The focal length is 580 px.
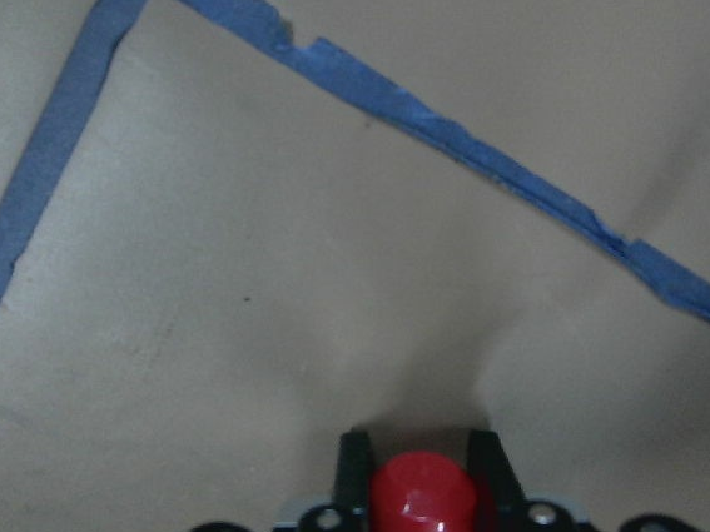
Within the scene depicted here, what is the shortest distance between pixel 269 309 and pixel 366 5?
0.076 metres

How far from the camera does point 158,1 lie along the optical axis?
13.2 cm

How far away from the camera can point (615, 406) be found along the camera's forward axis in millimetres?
151

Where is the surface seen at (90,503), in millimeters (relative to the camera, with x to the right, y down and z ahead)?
(-73, 66, 164)

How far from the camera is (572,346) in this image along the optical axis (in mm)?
147

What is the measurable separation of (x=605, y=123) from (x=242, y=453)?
0.409 feet

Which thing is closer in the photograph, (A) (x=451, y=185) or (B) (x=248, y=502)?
(A) (x=451, y=185)

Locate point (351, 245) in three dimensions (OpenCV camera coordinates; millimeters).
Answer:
(-1, -5, 144)

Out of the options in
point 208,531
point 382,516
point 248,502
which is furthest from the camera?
point 248,502

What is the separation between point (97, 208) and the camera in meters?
0.144

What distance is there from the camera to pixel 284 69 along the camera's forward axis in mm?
135

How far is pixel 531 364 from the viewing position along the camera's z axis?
0.149 m

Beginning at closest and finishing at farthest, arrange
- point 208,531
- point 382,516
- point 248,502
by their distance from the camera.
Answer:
1. point 208,531
2. point 382,516
3. point 248,502

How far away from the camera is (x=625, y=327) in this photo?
0.146 m

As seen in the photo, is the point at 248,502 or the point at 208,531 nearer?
the point at 208,531

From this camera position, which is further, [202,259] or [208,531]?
[202,259]

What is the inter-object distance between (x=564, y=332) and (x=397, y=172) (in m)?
0.059

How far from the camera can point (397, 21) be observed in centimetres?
13.1

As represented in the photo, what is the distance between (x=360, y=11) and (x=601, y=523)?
0.148 metres

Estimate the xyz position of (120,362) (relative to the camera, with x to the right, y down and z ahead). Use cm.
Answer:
(-6.1, 2.5, 15.4)

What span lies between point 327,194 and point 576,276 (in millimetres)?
65

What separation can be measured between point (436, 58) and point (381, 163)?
2.7 cm

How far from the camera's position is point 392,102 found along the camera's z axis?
0.444 ft
